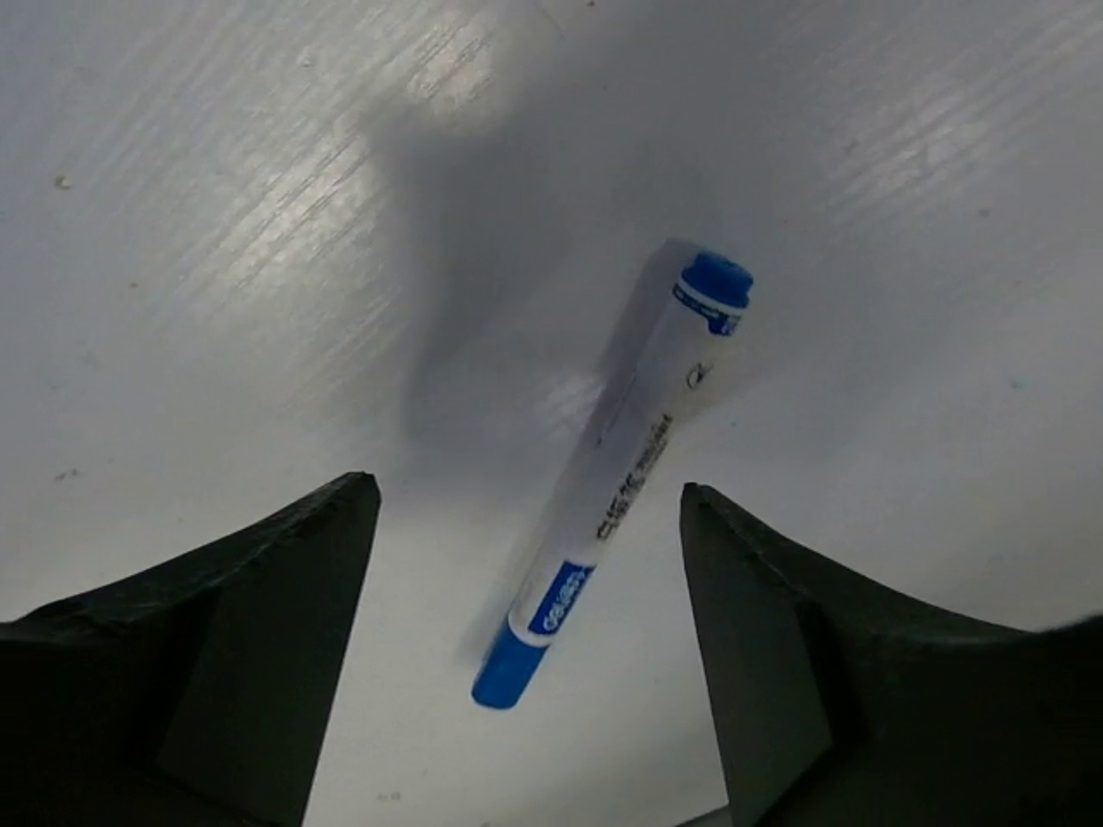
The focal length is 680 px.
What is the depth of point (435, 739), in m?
0.229
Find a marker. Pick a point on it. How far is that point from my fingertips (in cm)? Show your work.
Where the fingertips would meet: pixel (523, 495), depth ≈ 14.9 cm
Marker: pixel (710, 297), depth ≈ 13.5 cm
Ahead = object depth − fingertip depth = 13.5 − 14.9 = -1.4 cm
Right of the fingertips ≈ 3.8 cm
Down from the fingertips ≈ -4.1 cm
Total distance = √(ahead² + right² + down²) = √((-1.4)² + 3.8² + (-4.1)²) = 5.8 cm
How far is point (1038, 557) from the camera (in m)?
0.187
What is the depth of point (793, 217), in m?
0.138
